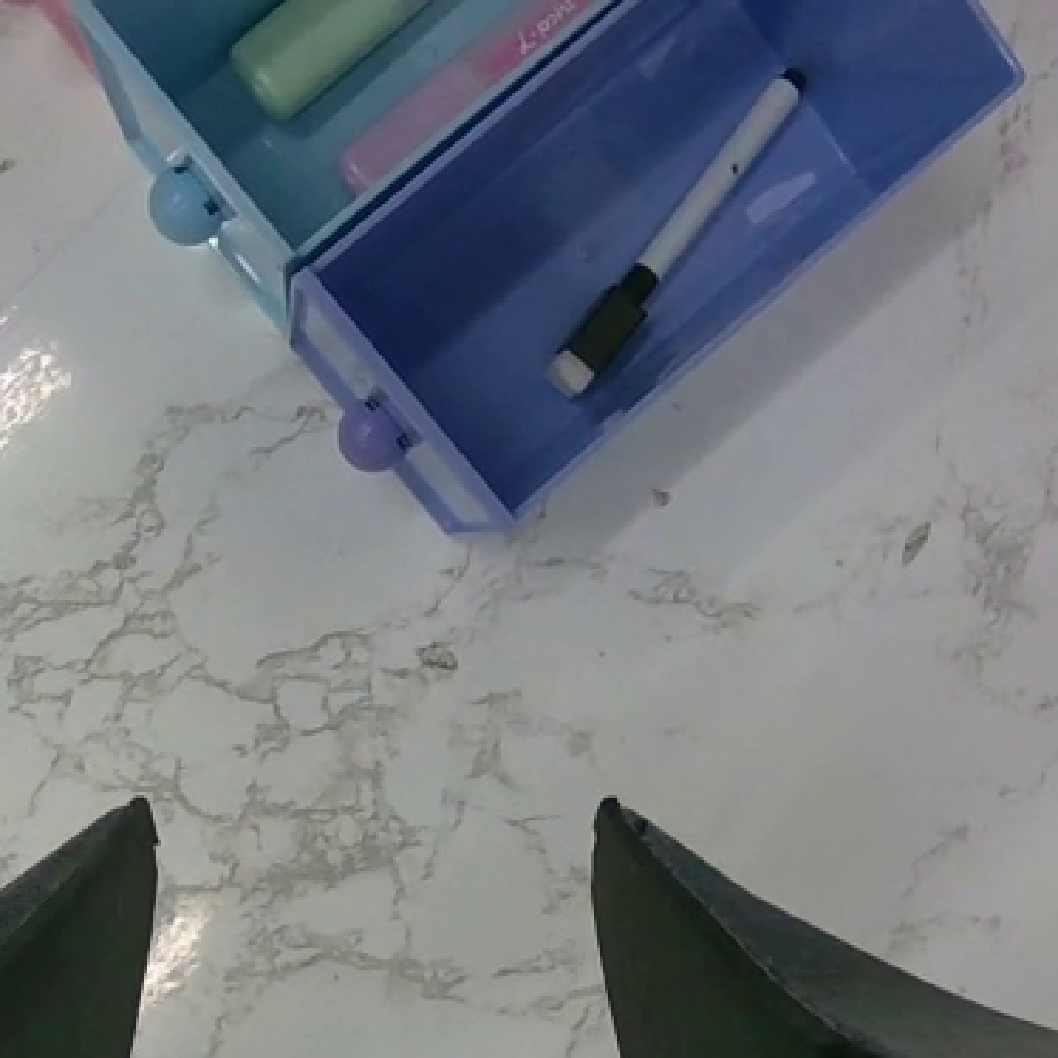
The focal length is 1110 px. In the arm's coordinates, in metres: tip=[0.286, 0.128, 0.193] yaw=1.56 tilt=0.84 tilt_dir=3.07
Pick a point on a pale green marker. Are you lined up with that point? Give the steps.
Pale green marker: pixel (306, 43)
Going straight down, the gripper lands at: (331, 733)
Offset right in the image ≈ -0.007 m
Offset up in the image ≈ 0.188 m
Image right, in the arm's axes = (cos(yaw), sin(yaw)) = (cos(1.56), sin(1.56)) = (0.011, 1.000)
Image up, in the arm's axes = (-sin(yaw), cos(yaw)) = (-1.000, 0.011)
Move = offset right × image right + offset up × image up = -0.007 × (0.011, 1.000) + 0.188 × (-1.000, 0.011) = (-0.188, -0.005) m
Target = tip + move = (0.286, 0.128) + (-0.188, -0.005) = (0.098, 0.123) m
Length of the move = √((-0.188)² + (-0.005)²) = 0.188 m
Lined up (within 0.02 m)? 0.188 ≥ 0.02, so no
